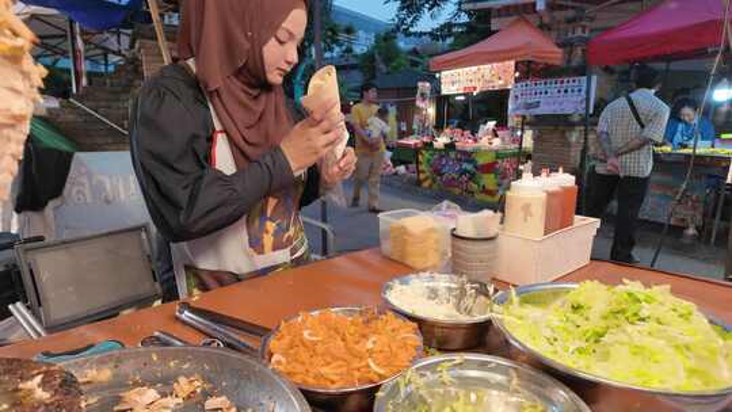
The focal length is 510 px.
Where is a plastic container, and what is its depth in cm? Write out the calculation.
Position in the image: (545, 254)
Endpoints: (491, 273), (594, 237)
Span in pixels = √((594 − 491)² + (273 − 237)²) = 109 px
True span ≈ 24.7 cm
Distance = focal length × true span ÷ span in pixels = 510 × 24.7 ÷ 109 = 115.6 cm
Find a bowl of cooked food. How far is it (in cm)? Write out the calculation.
Position in the image: (442, 308)
Endpoints: (384, 286), (490, 324)
Span in pixels = √((490 − 384)² + (324 − 286)²) = 113 px
True span ≈ 20.2 cm
Distance = focal length × true span ÷ span in pixels = 510 × 20.2 ÷ 113 = 91.2 cm
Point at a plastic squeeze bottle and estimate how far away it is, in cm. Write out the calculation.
Position in the image: (525, 208)
Endpoints: (523, 236), (526, 171)
Span in pixels = √((526 − 523)² + (236 − 171)²) = 65 px
True span ≈ 14.3 cm
Distance = focal length × true span ÷ span in pixels = 510 × 14.3 ÷ 65 = 112.2 cm
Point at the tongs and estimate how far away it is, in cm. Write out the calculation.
Position in the image: (221, 327)
Endpoints: (176, 309), (260, 338)
Span in pixels = √((260 − 176)² + (338 − 309)²) = 89 px
True span ≈ 15.3 cm
Distance = focal length × true span ÷ span in pixels = 510 × 15.3 ÷ 89 = 87.7 cm
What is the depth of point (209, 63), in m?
1.065
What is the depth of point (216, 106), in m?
1.105
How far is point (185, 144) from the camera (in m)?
1.024
